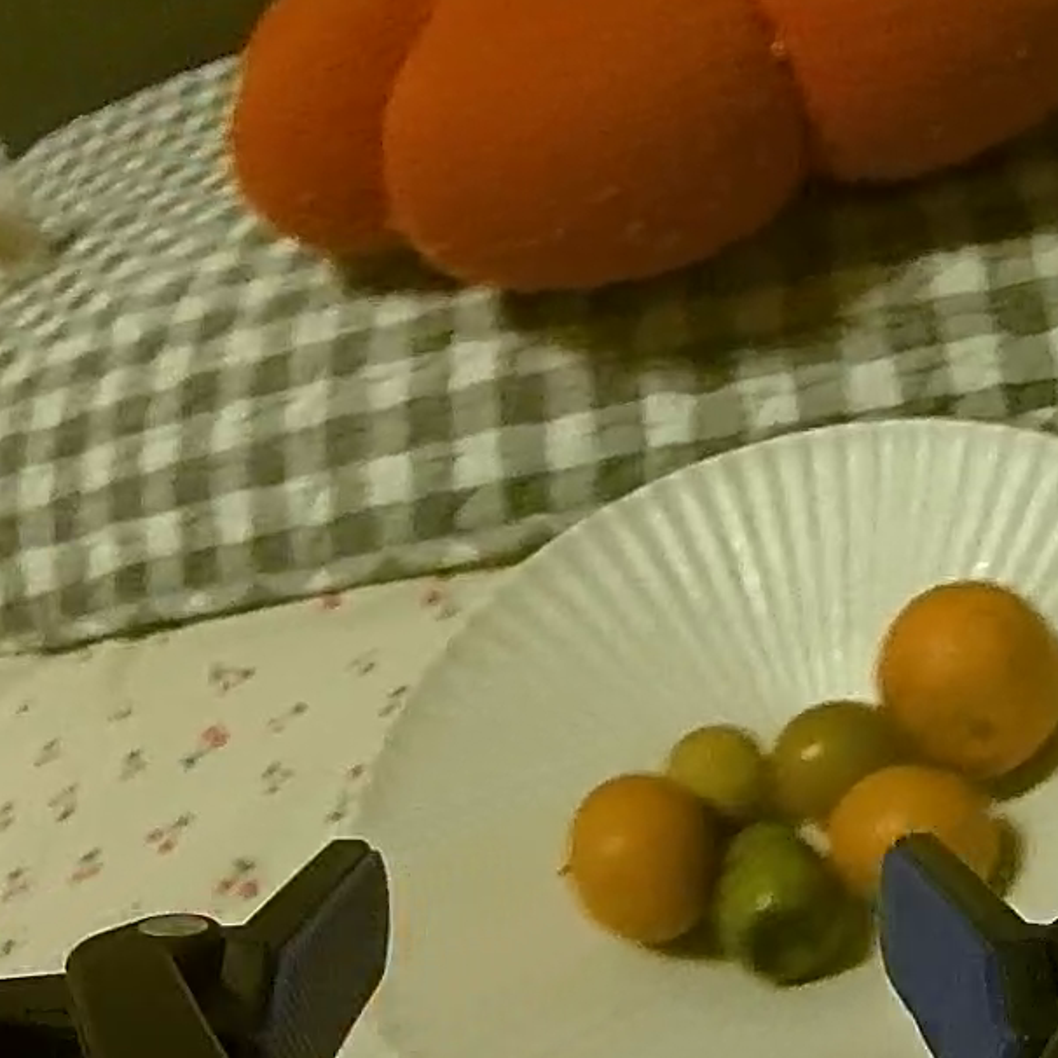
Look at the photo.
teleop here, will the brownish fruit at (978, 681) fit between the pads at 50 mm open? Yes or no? Yes
